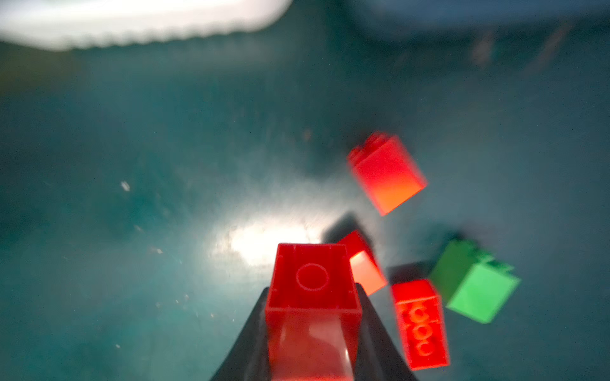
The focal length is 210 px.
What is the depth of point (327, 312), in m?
0.072
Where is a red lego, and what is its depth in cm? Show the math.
Position in the image: (418, 304)
Opposite edges: (398, 328), (443, 321)
Size in the image = √((443 - 398)² + (328 - 321)²) = 46 px
Actual size ≈ 3.5 cm
Distance from the camera = focal length · actual size / size in the image = 210 · 3.5 / 46 = 16.0 cm
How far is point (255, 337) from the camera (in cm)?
6.8
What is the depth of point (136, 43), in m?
0.166
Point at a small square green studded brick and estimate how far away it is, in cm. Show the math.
Position in the image: (475, 282)
Opposite edges: (454, 311), (489, 253)
Size in the image = √((489 - 454)² + (311 - 253)²) = 68 px
Actual size ≈ 4.7 cm
Distance from the camera = focal length · actual size / size in the image = 210 · 4.7 / 68 = 14.5 cm
